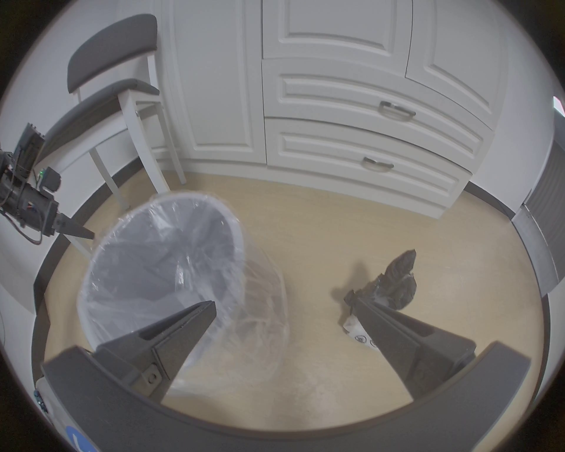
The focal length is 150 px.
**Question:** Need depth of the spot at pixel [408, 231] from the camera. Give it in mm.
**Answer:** It's about 466 millimeters away.

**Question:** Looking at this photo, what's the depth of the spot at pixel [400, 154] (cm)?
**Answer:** Roughly 39.2 centimeters from the viewpoint.

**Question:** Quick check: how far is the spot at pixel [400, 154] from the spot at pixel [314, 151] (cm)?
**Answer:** They're about 29.2 centimeters apart.

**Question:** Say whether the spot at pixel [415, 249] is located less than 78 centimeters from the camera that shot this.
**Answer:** yes

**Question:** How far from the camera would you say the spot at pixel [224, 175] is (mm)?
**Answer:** Maybe 683 millimeters.

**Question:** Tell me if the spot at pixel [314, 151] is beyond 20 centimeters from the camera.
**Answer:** yes

